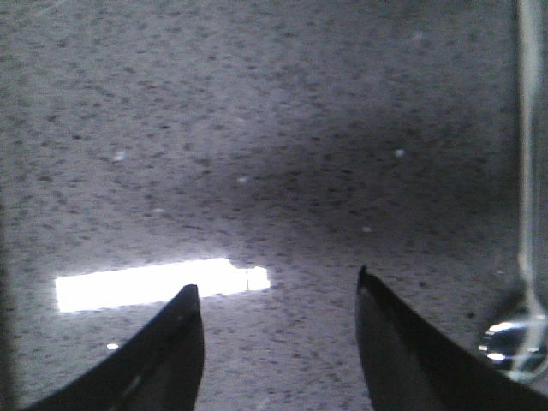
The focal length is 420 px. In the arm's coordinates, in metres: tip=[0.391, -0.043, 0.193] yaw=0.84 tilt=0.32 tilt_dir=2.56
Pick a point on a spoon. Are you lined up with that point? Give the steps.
Spoon: at (515, 346)
Going straight down, the gripper lands at: (289, 255)
Gap right in the picture ≈ 0.104 m
Gap up in the picture ≈ -0.044 m
Picture right, in the arm's axes = (cos(yaw), sin(yaw)) = (cos(0.84), sin(0.84)) = (0.667, 0.745)
Picture up, in the arm's axes = (-sin(yaw), cos(yaw)) = (-0.745, 0.667)
Move = gap right · picture right + gap up · picture up = 0.104 · (0.667, 0.745) + (-0.044) · (-0.745, 0.667) = (0.102, 0.048) m
Goal = tip + move = (0.391, -0.043) + (0.102, 0.048) = (0.493, 0.005) m
Distance to move = √(0.102² + 0.048²) = 0.113 m
Lined up (within 0.02 m)? 0.113 ≥ 0.02, so no
